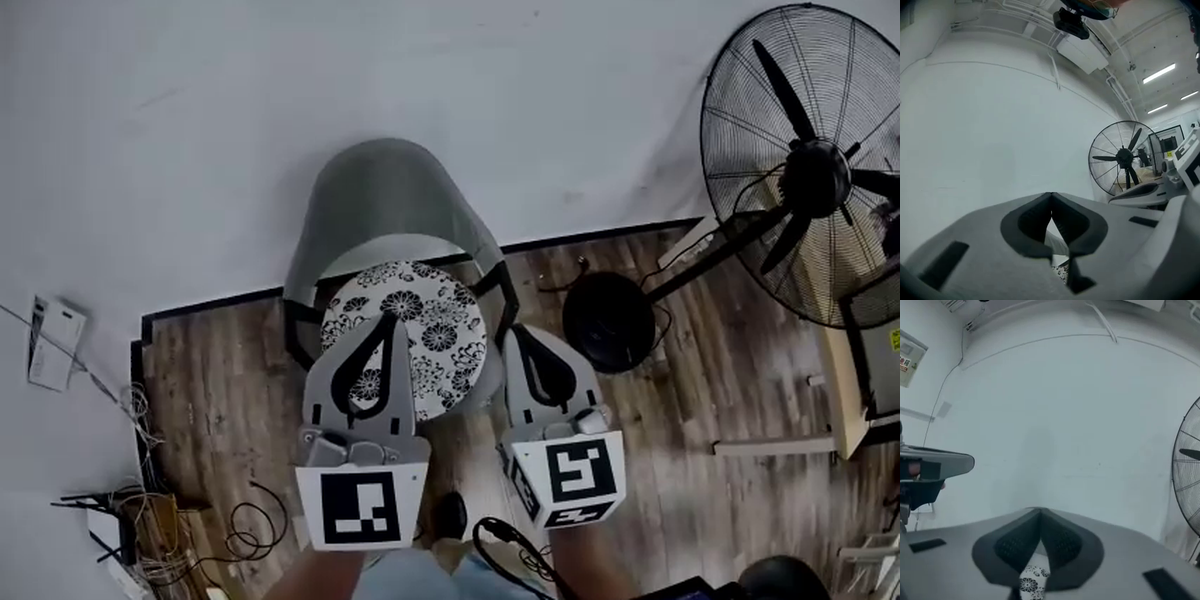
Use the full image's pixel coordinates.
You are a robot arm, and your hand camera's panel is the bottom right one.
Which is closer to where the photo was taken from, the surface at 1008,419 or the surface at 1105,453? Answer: the surface at 1105,453
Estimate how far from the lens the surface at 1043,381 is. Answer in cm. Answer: 71.6 cm
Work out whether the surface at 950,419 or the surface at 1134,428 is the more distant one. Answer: the surface at 950,419
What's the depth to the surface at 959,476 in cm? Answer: 73.8 cm
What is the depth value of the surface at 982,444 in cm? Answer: 73.5 cm
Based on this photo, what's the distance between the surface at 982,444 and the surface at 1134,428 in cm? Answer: 105.3 cm
